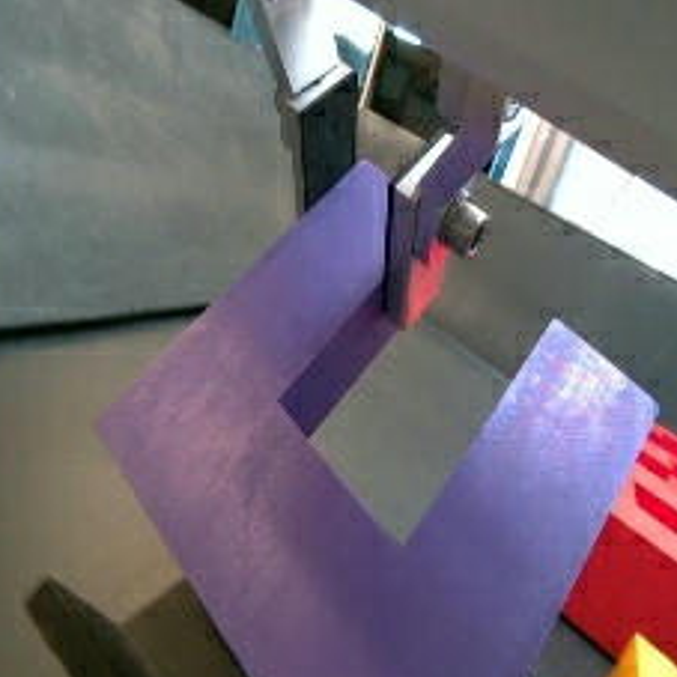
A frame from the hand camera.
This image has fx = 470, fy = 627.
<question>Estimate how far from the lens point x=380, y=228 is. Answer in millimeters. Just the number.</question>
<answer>198</answer>
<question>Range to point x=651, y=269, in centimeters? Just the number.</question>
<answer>48.1</answer>
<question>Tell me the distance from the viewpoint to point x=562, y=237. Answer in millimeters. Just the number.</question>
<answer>519</answer>
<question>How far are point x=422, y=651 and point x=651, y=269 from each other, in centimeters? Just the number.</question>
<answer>48.0</answer>
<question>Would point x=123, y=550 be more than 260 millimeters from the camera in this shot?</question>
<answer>No.</answer>
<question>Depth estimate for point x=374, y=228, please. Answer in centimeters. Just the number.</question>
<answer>19.8</answer>
